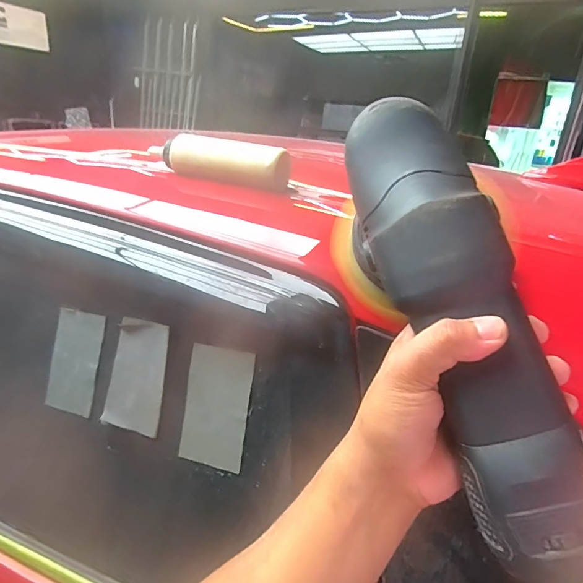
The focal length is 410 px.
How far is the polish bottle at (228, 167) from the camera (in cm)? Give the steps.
Opposite edges: (148, 148), (290, 172)
True size: about 17.7 cm
Apparent size = sqrt((290 - 148)^2 + (172 - 148)^2) = 144 px
Depth = focal length * true size / apparent size = 410 * 17.7 / 144 = 50.4 cm
